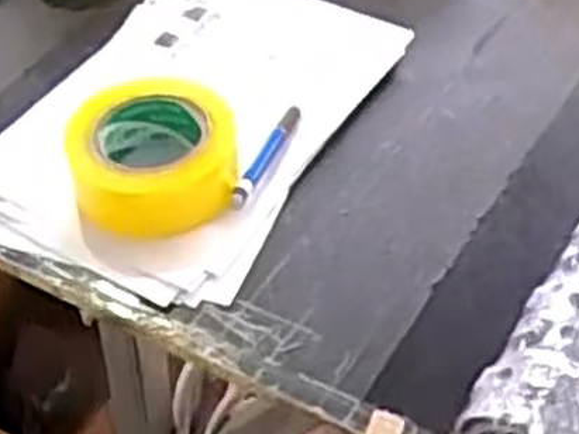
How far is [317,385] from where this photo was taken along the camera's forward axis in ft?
2.236

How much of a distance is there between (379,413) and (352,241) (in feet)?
0.472

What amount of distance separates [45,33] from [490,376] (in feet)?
1.709

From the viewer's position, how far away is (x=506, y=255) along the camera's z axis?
0.766 metres

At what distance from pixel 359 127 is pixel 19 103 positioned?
26.9cm

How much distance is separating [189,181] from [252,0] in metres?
0.250

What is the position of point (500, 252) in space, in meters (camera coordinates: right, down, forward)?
(0.143, 0.025, 0.768)

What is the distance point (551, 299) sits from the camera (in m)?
0.637

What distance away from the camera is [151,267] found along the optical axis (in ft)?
2.453

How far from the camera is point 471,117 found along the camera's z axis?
861 mm

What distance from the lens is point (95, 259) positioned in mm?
759

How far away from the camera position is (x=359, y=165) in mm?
814

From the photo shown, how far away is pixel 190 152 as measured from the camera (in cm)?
77.2

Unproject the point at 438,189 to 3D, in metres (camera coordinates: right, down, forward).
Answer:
(0.105, -0.019, 0.798)

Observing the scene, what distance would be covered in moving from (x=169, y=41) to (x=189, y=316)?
11.31 inches

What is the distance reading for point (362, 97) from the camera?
88.0 cm

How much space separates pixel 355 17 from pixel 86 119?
250 millimetres

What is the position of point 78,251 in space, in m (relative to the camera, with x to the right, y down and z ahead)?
(-0.148, 0.024, 0.760)
